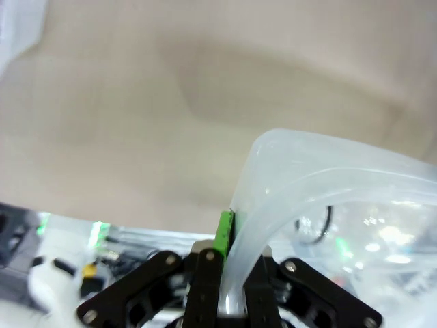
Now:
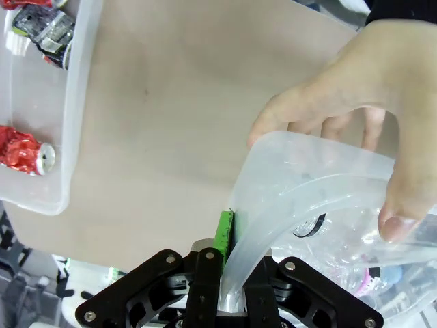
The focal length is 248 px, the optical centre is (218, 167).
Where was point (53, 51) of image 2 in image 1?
out of view
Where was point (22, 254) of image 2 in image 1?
[15, 240]
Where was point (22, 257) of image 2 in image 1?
[14, 243]
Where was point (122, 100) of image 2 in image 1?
out of view
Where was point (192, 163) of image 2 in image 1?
[202, 21]
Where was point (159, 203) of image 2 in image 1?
[150, 93]
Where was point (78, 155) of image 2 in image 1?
[43, 29]
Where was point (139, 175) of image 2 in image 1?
[122, 46]
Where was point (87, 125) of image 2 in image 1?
out of view
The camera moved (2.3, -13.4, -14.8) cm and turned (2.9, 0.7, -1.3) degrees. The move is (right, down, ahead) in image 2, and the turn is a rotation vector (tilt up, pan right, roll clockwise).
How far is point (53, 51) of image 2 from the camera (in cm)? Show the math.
In image 1: out of view, so can't triangulate
Estimated depth ≈ 21.7 cm
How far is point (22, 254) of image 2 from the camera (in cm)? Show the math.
In image 1: (15, 240)
Lens distortion: too large to triangulate
Estimated depth ≈ 154.5 cm
